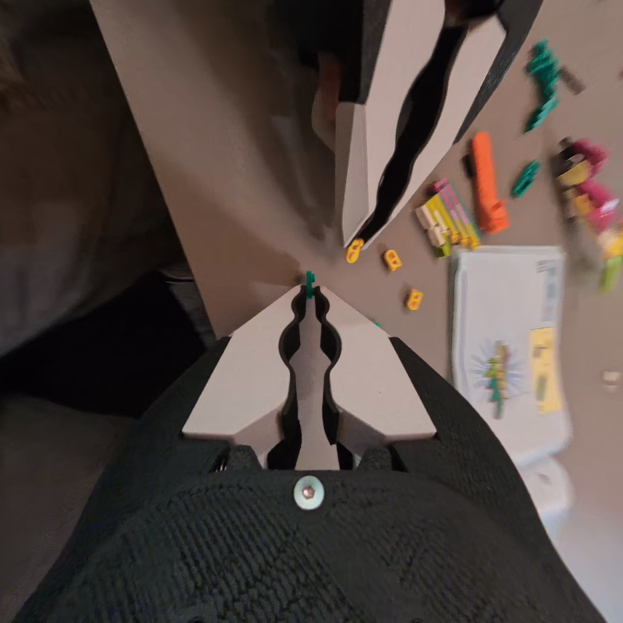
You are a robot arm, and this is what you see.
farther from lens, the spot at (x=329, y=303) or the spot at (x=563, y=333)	the spot at (x=563, y=333)
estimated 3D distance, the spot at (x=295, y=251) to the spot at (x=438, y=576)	0.142 m
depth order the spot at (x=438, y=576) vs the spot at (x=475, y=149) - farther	the spot at (x=475, y=149)
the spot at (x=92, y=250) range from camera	0.234 m
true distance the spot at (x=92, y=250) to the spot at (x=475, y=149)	0.325 m
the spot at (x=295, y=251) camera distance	0.156 m
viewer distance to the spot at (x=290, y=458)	0.163 m
